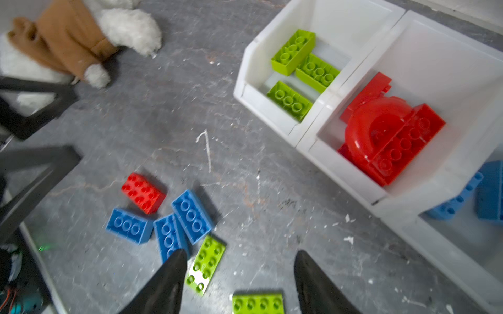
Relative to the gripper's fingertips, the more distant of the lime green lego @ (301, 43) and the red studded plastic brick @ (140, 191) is the lime green lego.
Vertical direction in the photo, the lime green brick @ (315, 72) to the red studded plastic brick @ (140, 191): down.
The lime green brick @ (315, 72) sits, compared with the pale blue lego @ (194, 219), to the right in the photo.
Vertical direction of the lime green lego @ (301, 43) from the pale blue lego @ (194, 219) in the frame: up
